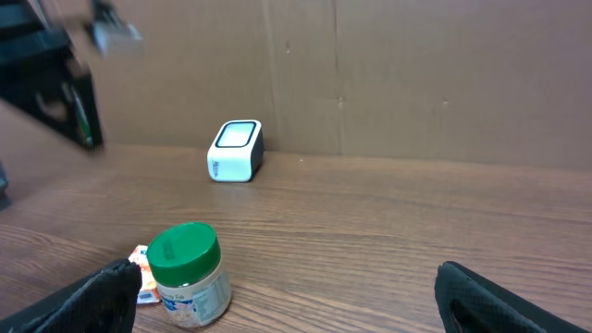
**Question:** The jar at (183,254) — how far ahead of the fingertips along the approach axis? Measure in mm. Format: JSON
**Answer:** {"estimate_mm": 140}

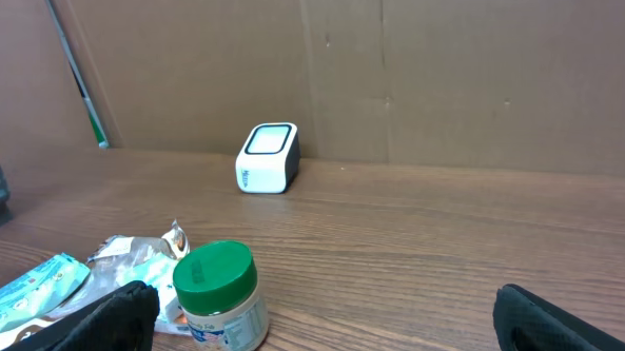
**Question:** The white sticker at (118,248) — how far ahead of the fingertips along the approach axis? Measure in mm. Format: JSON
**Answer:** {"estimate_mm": 256}

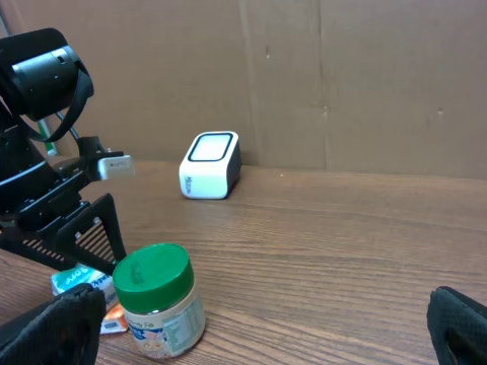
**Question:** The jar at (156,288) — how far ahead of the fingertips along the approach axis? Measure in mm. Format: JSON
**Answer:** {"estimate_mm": 128}

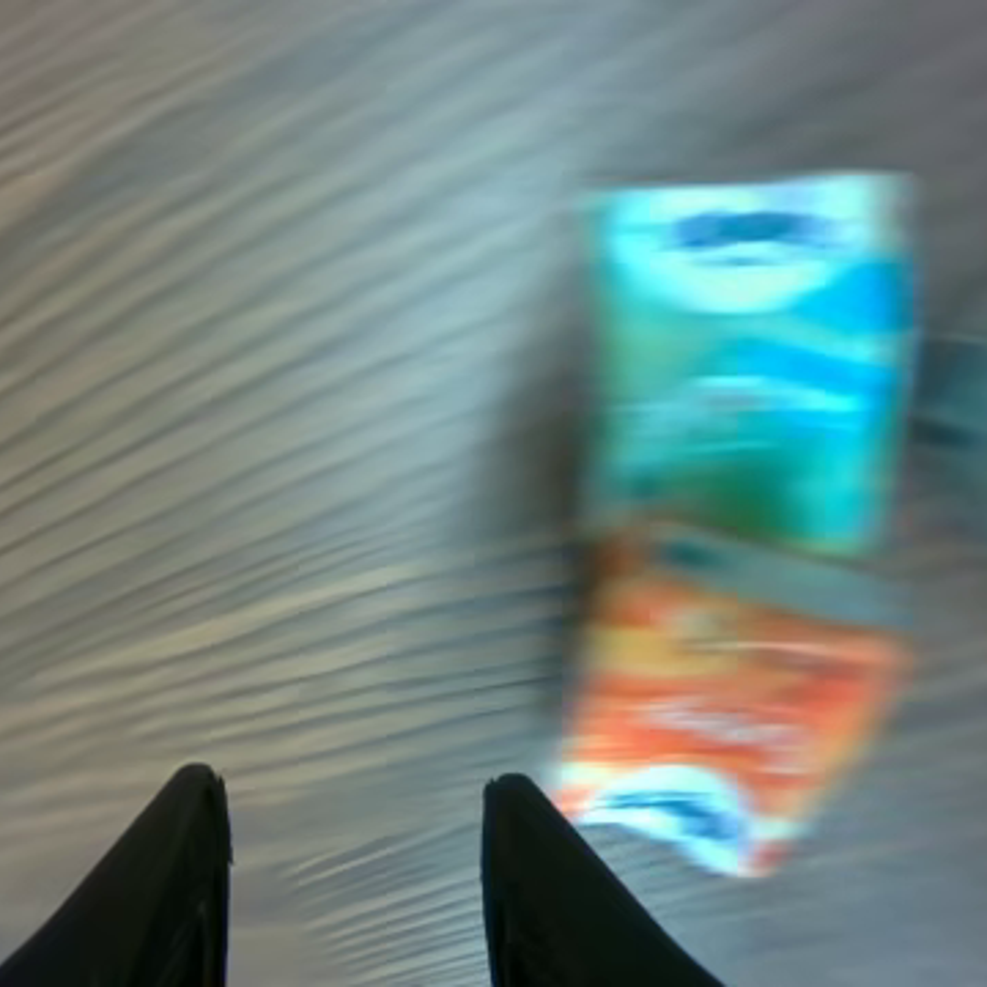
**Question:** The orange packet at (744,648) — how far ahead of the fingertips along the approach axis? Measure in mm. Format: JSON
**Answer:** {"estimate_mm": 67}

